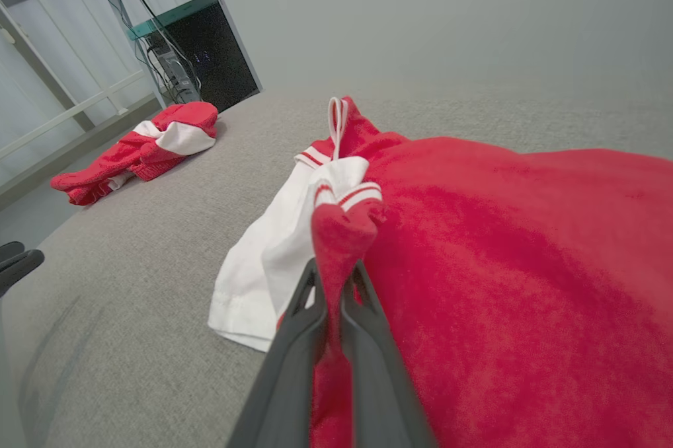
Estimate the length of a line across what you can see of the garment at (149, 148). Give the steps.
Actual size ≈ 20.6 cm
Endpoints: (68, 194), (217, 111)
Size in the image = sqrt((217 - 68)^2 + (194 - 111)^2) = 171 px
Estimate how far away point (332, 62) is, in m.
0.75
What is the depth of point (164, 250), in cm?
24.5
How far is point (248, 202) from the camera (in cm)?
24.8
